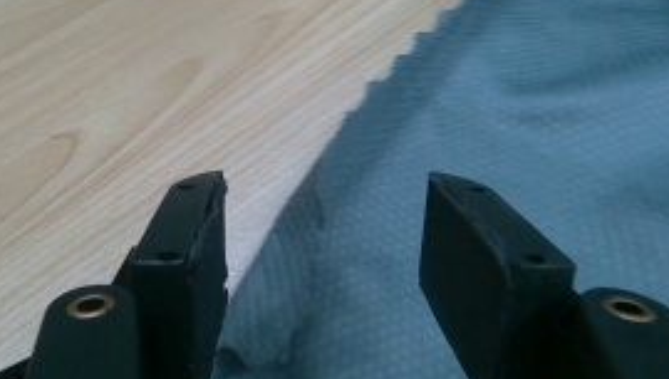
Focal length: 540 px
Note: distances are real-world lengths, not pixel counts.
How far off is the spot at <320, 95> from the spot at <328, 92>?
0.3 centimetres
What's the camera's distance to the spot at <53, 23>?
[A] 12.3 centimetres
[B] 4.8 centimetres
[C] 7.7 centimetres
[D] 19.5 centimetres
[D] 19.5 centimetres
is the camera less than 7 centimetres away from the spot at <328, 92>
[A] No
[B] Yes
[A] No
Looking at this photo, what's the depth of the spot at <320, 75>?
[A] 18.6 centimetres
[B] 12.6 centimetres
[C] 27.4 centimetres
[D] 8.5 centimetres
[A] 18.6 centimetres
